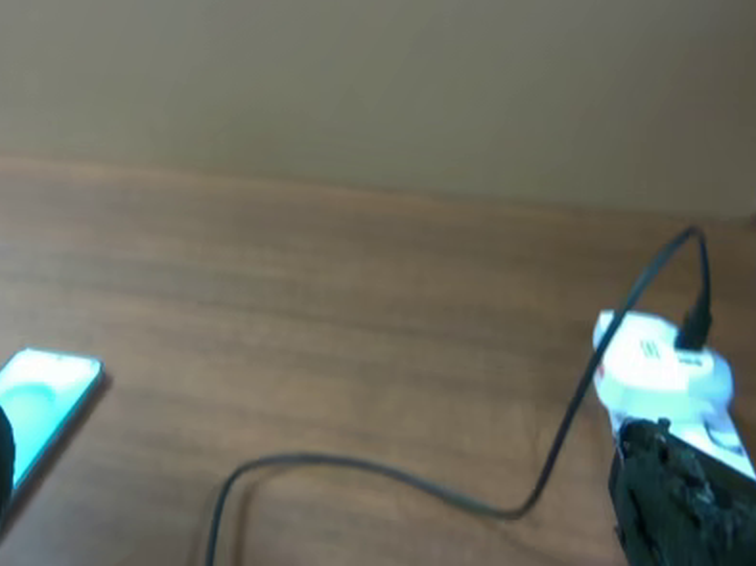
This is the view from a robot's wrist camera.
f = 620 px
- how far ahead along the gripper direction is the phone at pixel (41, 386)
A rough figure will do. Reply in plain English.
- The phone at pixel (41, 386): 25 centimetres.
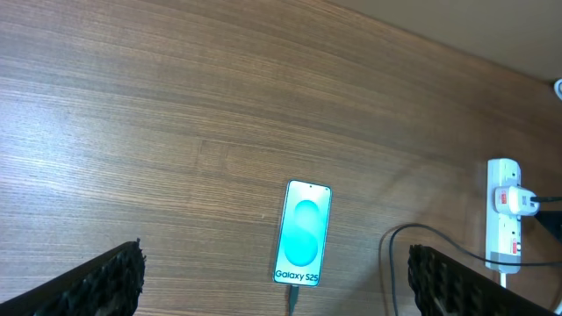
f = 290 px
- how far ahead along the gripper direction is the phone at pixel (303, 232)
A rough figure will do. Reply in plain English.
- The phone at pixel (303, 232): 25 centimetres.
